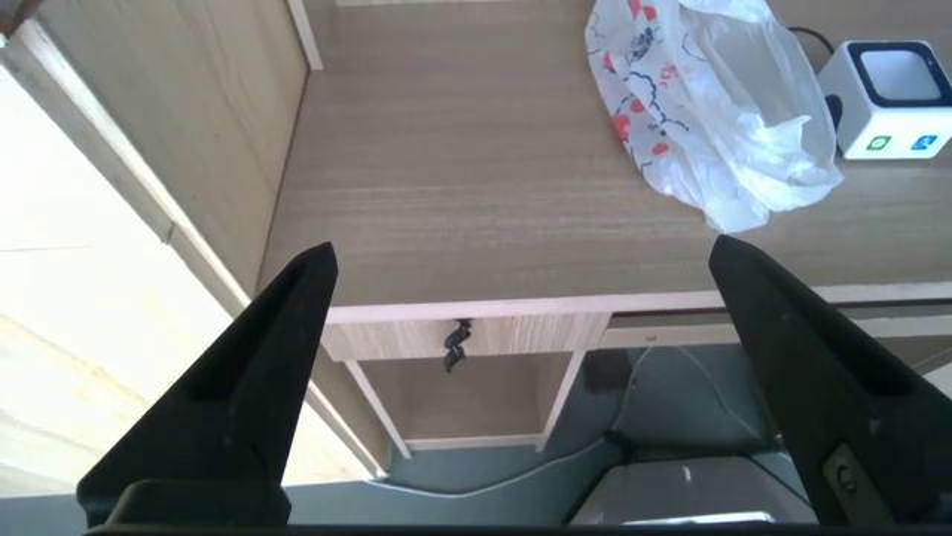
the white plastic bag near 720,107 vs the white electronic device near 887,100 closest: the white plastic bag
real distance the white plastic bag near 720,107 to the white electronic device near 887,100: 23 cm
